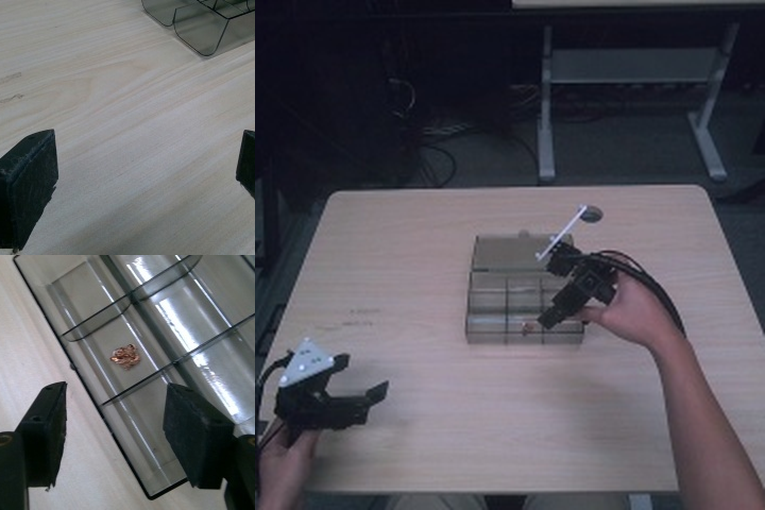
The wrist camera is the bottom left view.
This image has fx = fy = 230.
How far away does the surface at x=149, y=412 sit from the point where this was shot?
A: 18.1 centimeters
B: 11.1 centimeters
C: 29.6 centimeters
D: 6.8 centimeters
A: 18.1 centimeters

Judging from the image, how far is the surface at x=122, y=388 from the surface at x=149, y=412?
2.8 centimeters

From where this photo was taken, how far away is the surface at x=188, y=266?
A: 28.4 centimeters
B: 7.7 centimeters
C: 11.9 centimeters
D: 18.4 centimeters
D: 18.4 centimeters

Depth of the surface at x=202, y=275 from the viewer?
A: 19.3 centimeters
B: 9.9 centimeters
C: 37.8 centimeters
A: 19.3 centimeters

Is the surface at x=172, y=461 more in the foreground than the surface at x=201, y=440?
A: Yes
B: No
B: No

Checking: how far is the surface at x=122, y=388 from my camera right now?
A: 12.0 centimeters
B: 18.4 centimeters
C: 7.8 centimeters
B: 18.4 centimeters

Estimate how far from the lens the surface at x=37, y=286 is.
A: 5.2 centimeters
B: 19.9 centimeters
C: 2.7 centimeters
D: 10.2 centimeters
B: 19.9 centimeters

Kindly provide the distance between the surface at x=188, y=266 and the surface at x=37, y=286.
A: 12.8 centimeters
B: 7.8 centimeters
A: 12.8 centimeters

